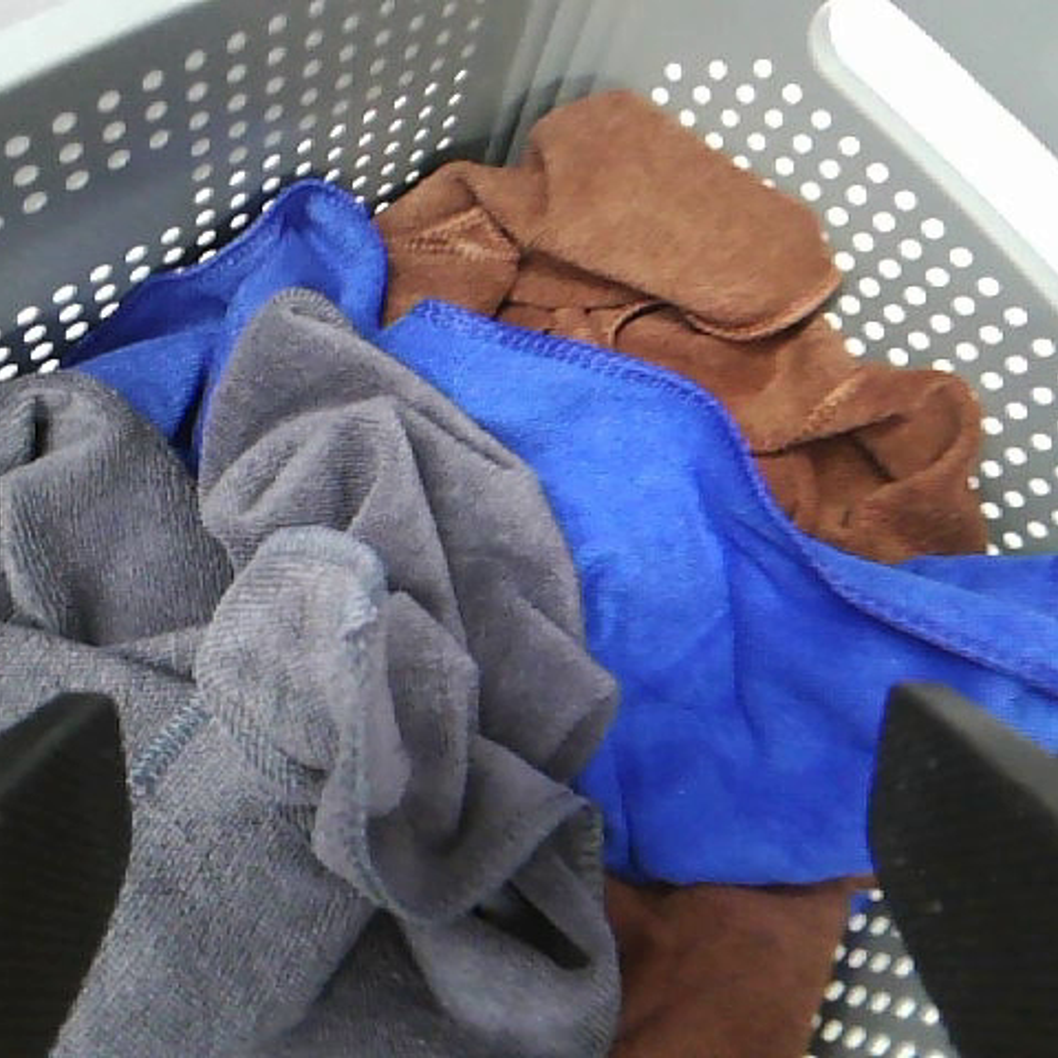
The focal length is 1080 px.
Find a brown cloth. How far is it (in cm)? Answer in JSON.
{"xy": [627, 241], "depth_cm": 30.8}
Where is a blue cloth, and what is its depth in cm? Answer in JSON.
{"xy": [754, 644], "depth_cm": 30.0}
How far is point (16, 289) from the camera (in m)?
0.25
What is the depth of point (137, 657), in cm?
24.1
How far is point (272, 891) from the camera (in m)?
0.21
